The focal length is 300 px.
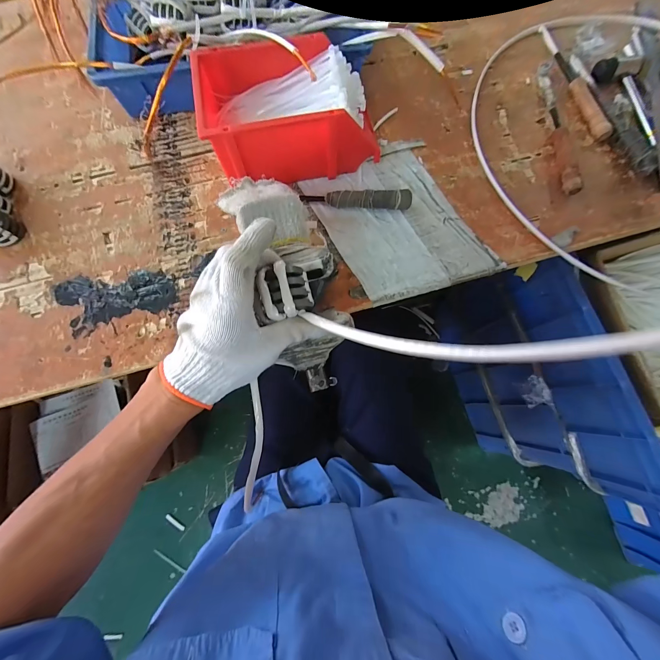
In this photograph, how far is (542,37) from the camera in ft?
2.00

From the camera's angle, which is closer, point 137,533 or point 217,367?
point 217,367

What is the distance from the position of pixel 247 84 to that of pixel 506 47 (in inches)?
21.10

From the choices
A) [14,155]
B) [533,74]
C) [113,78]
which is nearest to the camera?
[113,78]

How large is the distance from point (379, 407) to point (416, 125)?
0.51m

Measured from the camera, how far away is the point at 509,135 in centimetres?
54.8

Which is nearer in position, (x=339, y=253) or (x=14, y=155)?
(x=339, y=253)

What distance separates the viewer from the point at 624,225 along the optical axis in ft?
1.63

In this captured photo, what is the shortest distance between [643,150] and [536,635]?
73.8 cm

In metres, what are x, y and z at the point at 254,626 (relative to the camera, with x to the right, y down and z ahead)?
(-0.060, 0.234, 0.236)

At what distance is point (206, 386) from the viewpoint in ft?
0.87

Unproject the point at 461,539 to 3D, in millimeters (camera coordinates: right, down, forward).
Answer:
(134, 213, 305)

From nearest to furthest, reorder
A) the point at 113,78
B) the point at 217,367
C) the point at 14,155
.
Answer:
the point at 217,367, the point at 113,78, the point at 14,155

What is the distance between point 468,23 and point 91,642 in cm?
106.1

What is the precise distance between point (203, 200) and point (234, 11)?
298 millimetres

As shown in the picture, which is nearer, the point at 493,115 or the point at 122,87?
the point at 122,87

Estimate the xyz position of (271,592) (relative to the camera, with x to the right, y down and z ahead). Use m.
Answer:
(-0.054, 0.240, 0.273)

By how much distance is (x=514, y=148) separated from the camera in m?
0.54

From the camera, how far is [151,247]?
0.47m

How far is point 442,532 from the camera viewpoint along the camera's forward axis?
32.0 centimetres

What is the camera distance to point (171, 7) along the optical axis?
0.46 meters

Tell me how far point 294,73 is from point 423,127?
0.24 meters

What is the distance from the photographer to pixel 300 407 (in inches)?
21.51
